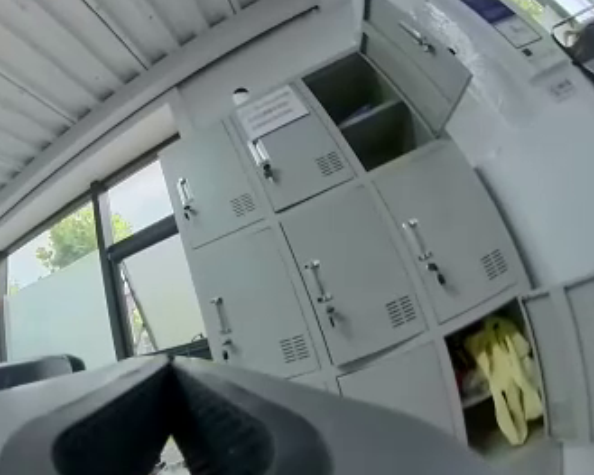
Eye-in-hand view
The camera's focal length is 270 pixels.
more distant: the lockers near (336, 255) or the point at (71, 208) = point at (71, 208)
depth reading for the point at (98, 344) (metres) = 1.50
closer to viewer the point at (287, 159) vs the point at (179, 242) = point at (287, 159)
